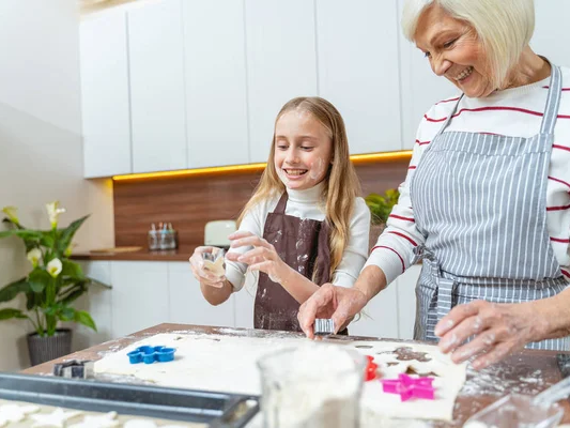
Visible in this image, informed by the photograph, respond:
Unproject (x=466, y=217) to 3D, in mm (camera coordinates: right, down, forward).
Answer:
(360, 7, 1104)

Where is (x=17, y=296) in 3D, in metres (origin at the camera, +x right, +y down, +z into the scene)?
(-1.40, 0.43, 2.89)

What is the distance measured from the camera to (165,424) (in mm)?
721

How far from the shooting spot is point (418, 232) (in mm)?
1291

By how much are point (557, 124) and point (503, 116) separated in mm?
114

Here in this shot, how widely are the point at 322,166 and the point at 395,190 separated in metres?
1.34

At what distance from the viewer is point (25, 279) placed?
9.18 feet

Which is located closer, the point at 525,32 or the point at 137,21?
the point at 525,32

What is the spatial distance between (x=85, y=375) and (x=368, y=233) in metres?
0.84

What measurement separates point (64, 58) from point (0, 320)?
1.52m

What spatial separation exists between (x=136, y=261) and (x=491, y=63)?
2.34m

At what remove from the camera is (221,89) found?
2.98 metres

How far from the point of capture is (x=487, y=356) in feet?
2.60

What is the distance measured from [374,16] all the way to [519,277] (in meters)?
1.91

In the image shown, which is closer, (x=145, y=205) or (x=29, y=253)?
(x=29, y=253)

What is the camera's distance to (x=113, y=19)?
10.6 feet

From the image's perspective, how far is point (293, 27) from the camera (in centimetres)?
281

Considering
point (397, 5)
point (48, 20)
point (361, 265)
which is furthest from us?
point (48, 20)

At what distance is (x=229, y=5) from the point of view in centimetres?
295

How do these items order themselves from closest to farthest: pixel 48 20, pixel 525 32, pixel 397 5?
pixel 525 32, pixel 397 5, pixel 48 20

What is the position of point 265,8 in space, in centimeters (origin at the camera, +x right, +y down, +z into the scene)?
(-10, -106, 286)

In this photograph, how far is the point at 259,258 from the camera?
1141 millimetres

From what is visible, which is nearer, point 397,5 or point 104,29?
point 397,5
